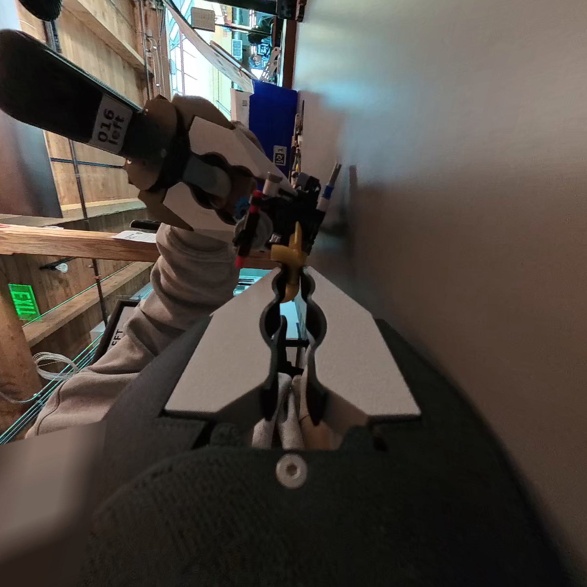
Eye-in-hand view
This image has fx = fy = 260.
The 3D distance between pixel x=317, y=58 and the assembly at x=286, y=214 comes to 0.31 metres.
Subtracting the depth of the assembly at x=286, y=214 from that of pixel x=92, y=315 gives 4.09 metres.
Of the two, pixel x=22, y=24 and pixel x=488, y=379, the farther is pixel x=22, y=24.
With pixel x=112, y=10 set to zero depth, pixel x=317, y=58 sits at -3.77 metres.
